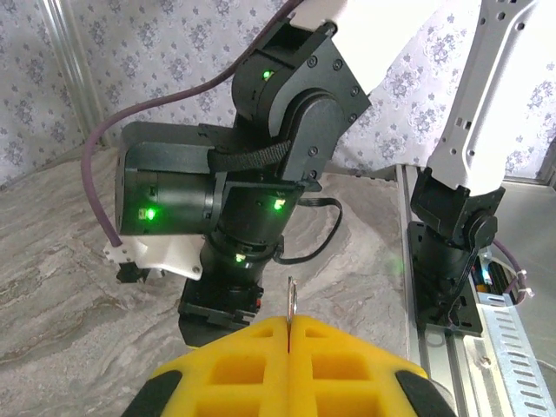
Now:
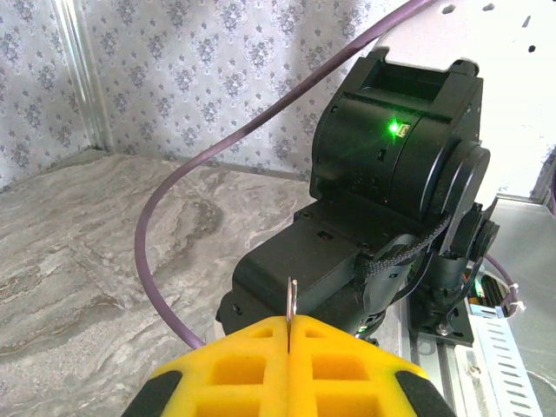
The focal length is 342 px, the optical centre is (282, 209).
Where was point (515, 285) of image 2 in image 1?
[523, 271]
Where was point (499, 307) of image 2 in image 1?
[507, 295]
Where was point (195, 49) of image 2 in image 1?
[188, 35]
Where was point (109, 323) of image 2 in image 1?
[112, 325]
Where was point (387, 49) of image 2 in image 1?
moved
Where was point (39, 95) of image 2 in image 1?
[29, 90]
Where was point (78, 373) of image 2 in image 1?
[83, 377]
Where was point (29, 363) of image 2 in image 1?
[33, 369]
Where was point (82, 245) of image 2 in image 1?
[81, 244]
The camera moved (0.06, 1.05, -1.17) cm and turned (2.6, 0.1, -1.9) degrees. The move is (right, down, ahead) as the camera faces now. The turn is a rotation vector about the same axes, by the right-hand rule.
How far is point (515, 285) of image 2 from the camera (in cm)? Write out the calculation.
In image 1: (523, 271)
Lens distortion: small
With the camera's turn undone = (523, 271) rotated by (-2.6, -0.1, 1.9) degrees = (522, 295)
Disparity in y = 295 - 285 = 10 px
Pixels from centre = 295 - 209 = 86 px
Depth = (focal length * move down - pixels from centre * move ahead) / disparity = (342 * 1.05 - 86 * (-1.17)) / 10 = (359.1 - (-100.62)) / 10 = 459.72 / 10 = 46.0 cm
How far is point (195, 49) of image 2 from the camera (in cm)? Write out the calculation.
In image 1: (188, 35)
Lens distortion: small
With the camera's turn undone = (188, 35) rotated by (-2.6, -0.1, 1.9) degrees = (195, 51)
Disparity in y = 51 - 49 = 2 px, too small to triangulate
Estimated depth ≈ 71.2 cm
